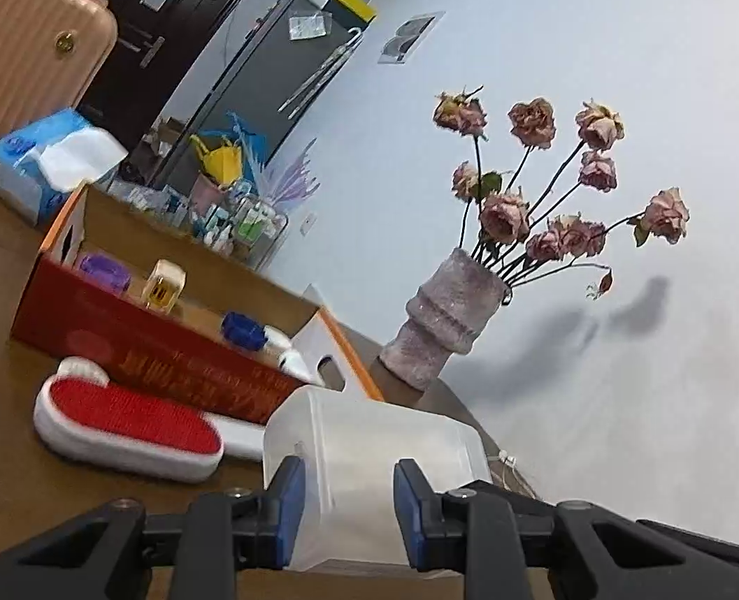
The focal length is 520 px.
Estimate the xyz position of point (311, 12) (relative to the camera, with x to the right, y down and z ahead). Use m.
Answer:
(-0.347, -1.817, 2.917)

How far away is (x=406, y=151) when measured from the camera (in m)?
1.830

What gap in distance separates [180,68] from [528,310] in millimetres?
4411

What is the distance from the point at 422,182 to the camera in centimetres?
164.4

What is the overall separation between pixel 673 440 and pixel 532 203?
67.9 cm

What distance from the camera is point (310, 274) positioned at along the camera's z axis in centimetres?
197.4

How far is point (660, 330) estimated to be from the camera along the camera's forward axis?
2.576 ft

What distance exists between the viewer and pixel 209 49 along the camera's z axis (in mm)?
4304

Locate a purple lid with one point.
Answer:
(104, 272)

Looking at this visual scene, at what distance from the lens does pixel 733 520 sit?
0.547 metres

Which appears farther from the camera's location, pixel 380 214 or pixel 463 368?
pixel 380 214

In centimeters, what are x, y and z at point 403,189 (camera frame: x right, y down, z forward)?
(11.4, -36.9, 171.7)

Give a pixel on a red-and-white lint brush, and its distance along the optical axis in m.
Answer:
[125,425], 0.284 m

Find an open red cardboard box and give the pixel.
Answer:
[160, 352]

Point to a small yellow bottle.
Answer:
(165, 286)

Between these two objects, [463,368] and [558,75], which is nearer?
[463,368]

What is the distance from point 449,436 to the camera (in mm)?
181

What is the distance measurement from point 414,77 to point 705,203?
1577 millimetres

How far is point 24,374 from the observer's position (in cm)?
29.4

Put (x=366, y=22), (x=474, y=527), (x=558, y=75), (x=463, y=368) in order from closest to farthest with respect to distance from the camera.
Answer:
(x=474, y=527), (x=463, y=368), (x=558, y=75), (x=366, y=22)

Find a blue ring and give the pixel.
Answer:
(244, 331)

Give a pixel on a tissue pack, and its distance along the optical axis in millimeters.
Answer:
(41,163), 444 millimeters

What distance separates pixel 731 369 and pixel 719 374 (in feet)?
0.074
